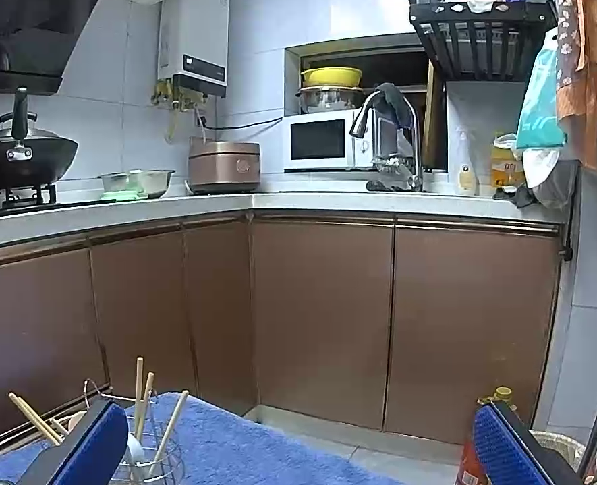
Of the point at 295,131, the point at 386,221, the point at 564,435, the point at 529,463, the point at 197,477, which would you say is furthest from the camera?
the point at 295,131

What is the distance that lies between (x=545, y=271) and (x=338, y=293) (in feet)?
1.922

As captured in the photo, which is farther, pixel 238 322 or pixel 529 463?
pixel 238 322

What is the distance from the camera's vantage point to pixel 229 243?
1.203m

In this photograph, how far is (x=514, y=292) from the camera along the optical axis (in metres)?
0.966

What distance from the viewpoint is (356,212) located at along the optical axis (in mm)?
1139

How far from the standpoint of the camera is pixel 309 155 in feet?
5.783

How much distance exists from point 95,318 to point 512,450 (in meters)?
0.840

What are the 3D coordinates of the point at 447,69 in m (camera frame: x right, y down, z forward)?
(0.550, -0.658, 1.392)

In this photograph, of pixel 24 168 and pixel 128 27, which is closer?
pixel 24 168

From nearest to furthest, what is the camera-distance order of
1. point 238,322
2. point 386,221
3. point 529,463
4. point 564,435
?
1. point 529,463
2. point 564,435
3. point 386,221
4. point 238,322

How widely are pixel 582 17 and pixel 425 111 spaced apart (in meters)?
0.956

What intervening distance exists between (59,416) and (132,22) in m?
1.480

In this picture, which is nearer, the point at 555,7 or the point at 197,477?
the point at 197,477

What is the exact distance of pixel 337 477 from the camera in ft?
1.535

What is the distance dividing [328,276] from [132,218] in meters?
0.589

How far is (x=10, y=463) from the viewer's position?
0.430 metres

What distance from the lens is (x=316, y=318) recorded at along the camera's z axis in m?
1.237

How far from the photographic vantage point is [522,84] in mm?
1347

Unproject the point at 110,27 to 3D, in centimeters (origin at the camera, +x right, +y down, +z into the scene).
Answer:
(-72.4, -86.1, 135.0)

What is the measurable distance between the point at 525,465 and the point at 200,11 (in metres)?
1.912

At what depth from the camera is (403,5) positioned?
152.8cm

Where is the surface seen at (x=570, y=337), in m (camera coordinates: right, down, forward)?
(0.597, 0.193, 0.751)
